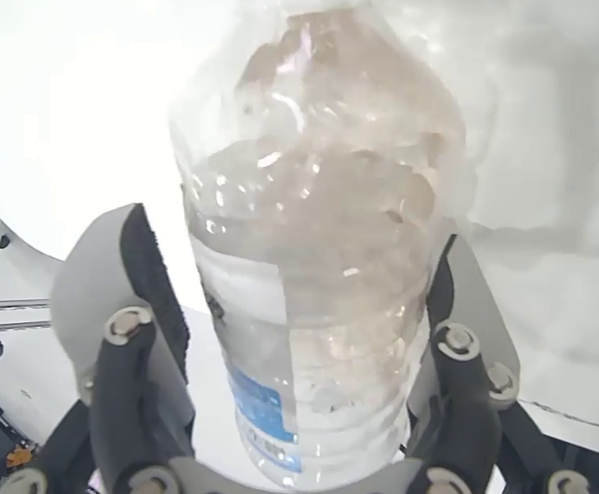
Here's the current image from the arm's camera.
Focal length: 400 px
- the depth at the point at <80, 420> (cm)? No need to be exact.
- 8 centimetres
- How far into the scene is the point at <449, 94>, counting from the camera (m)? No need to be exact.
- 0.10 metres
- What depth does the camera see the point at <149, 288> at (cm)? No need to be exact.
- 10 centimetres
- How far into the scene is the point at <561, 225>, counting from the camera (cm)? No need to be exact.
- 11 centimetres
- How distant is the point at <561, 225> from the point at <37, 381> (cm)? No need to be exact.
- 390 centimetres
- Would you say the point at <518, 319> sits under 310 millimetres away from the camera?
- yep
